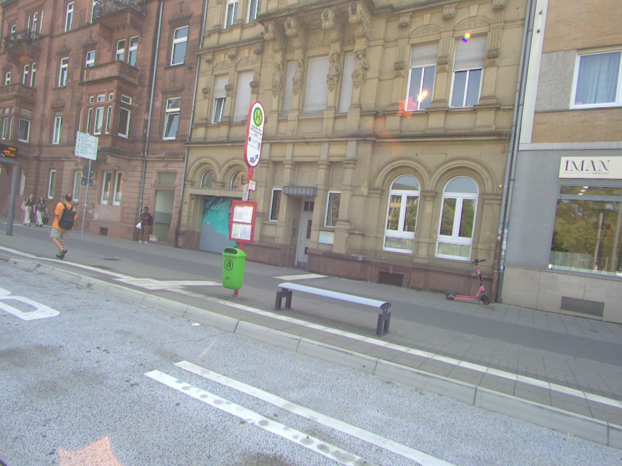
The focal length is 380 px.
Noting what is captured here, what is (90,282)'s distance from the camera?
273 inches

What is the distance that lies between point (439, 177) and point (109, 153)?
51.0 feet

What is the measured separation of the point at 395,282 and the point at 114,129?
15.5m

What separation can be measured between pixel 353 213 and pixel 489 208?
422 cm

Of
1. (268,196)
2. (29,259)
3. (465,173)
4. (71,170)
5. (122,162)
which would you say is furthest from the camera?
(71,170)

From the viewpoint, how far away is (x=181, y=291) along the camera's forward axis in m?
6.97

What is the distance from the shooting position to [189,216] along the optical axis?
1801 centimetres

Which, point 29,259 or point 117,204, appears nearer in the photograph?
point 29,259

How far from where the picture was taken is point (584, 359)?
6.03m

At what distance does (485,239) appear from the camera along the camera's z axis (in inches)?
465

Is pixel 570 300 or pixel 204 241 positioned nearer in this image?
pixel 570 300

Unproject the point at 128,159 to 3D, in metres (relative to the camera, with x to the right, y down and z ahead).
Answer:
(-9.57, -3.68, 19.75)

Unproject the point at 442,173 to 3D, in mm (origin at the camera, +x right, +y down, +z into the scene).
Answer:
(4186, -1812, 12501)

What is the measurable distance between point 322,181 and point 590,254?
1475 centimetres

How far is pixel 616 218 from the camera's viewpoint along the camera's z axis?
14.9 metres

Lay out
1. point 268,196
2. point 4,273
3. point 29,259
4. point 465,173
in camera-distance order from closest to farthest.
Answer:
point 4,273 < point 29,259 < point 465,173 < point 268,196

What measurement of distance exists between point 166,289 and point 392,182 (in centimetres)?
908

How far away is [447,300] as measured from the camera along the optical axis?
10.8 metres

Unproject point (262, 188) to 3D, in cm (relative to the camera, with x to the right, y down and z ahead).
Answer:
(-193, -171, 1527)

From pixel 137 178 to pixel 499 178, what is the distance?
16492 mm

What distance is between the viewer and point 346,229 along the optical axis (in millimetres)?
13367

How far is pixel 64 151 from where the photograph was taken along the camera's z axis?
77.4ft

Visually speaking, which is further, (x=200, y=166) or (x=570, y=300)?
(x=200, y=166)
